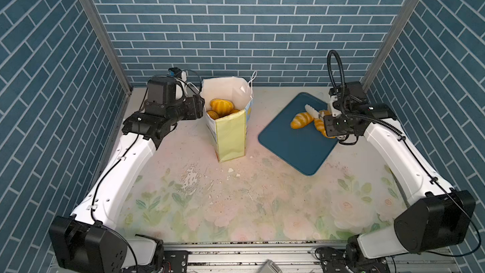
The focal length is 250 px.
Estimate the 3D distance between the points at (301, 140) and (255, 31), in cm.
50.1
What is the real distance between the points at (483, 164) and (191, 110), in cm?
80.0
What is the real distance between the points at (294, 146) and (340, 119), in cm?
35.9
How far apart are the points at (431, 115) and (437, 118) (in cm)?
2.9
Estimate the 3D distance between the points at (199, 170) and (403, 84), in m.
0.881
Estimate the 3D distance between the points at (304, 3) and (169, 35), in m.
0.570
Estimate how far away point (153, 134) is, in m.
0.521
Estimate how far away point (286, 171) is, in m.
0.959
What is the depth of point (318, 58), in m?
1.148
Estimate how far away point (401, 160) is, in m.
0.482
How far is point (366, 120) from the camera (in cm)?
55.2
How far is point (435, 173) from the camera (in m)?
0.459
